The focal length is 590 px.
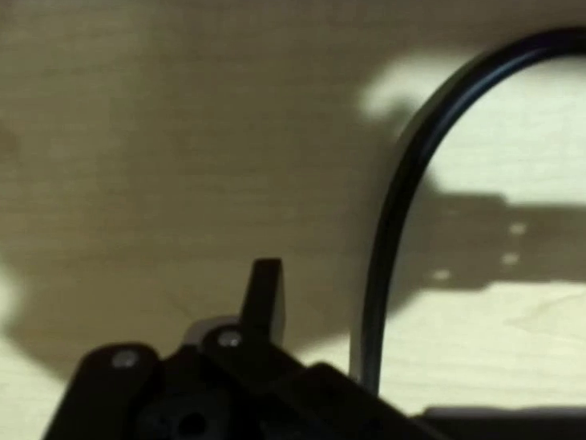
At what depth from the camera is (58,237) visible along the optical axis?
197 millimetres

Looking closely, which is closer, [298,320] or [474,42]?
[474,42]

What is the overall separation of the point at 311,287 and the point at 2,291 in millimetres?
106

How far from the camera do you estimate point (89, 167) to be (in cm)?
18.3

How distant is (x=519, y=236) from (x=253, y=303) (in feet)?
0.312

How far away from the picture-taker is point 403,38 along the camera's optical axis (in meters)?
0.154

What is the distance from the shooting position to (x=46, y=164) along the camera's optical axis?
7.23 inches

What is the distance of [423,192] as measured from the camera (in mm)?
176

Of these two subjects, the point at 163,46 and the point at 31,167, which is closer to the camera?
the point at 163,46

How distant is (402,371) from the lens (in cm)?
21.2

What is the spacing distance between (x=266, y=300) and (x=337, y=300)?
0.072 metres

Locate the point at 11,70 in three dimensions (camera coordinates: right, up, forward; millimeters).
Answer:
(-78, 42, 170)

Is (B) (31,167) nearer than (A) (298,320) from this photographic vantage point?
Yes

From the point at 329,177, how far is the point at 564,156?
6.9 cm

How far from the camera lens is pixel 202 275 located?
0.200 meters

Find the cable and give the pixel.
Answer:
(576, 43)

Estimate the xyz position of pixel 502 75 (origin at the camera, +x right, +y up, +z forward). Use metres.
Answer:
(0.056, 0.038, 0.153)

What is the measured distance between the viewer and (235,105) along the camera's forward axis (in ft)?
0.554
